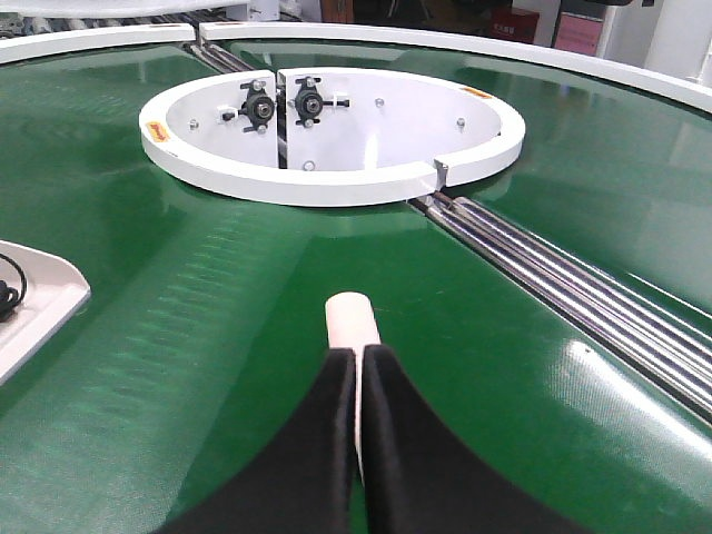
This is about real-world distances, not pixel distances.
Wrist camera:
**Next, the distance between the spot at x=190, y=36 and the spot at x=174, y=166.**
91.3 cm

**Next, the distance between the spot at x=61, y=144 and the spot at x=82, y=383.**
54.2 cm

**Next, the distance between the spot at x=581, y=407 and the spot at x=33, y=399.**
42.2 cm

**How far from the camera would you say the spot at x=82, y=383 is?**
43.8 cm

